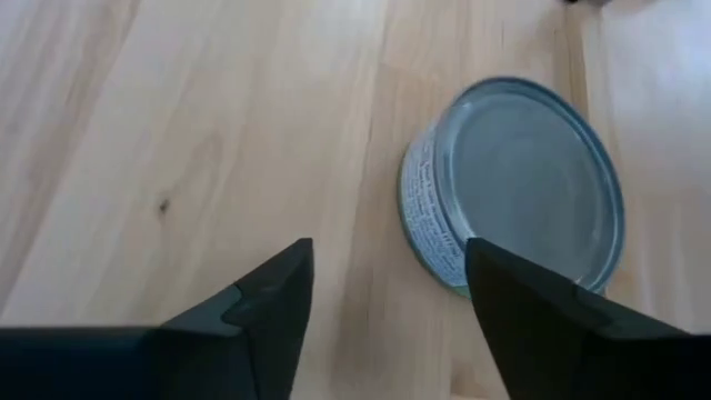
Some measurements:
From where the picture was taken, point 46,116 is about 11.2 cm away.
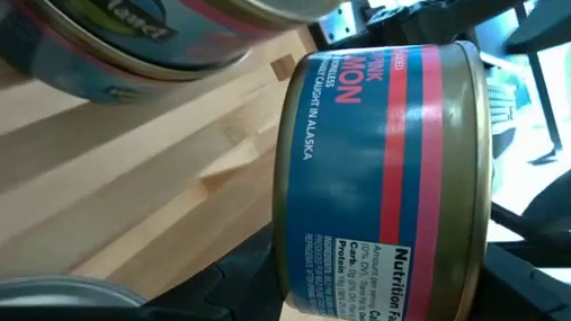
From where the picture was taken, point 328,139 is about 7.7 cm away.
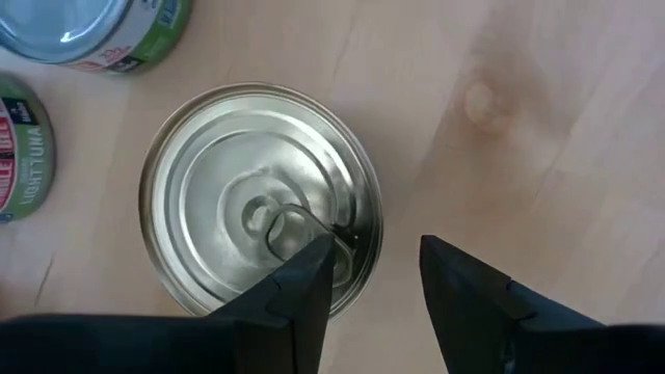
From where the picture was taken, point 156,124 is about 15.1 cm away.
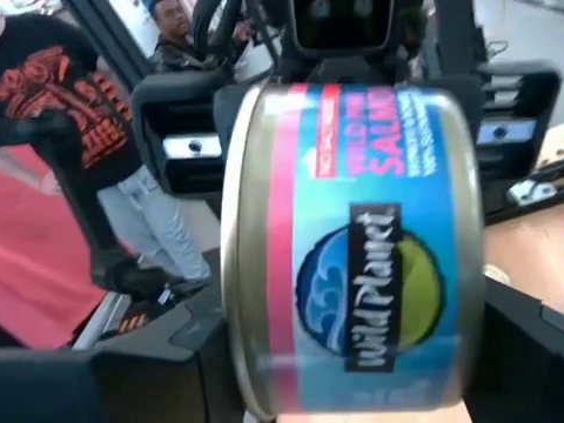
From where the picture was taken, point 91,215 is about 66.2 cm away.
